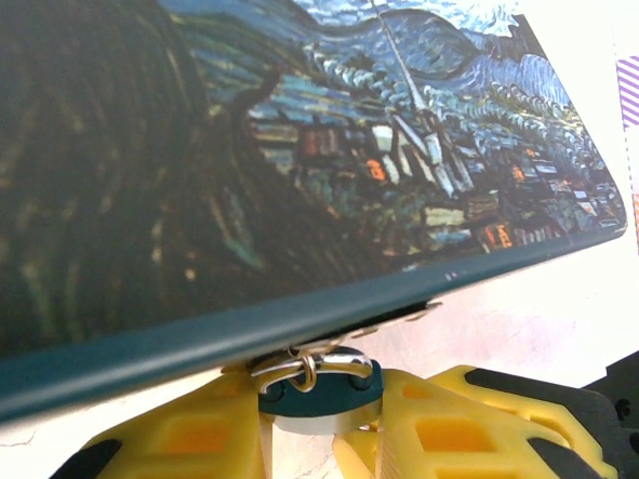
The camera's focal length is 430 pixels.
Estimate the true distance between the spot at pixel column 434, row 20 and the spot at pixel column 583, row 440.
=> about 10.8 cm
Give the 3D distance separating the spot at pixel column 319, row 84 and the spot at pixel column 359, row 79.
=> about 0.9 cm
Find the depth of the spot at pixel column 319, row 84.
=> about 6.4 cm
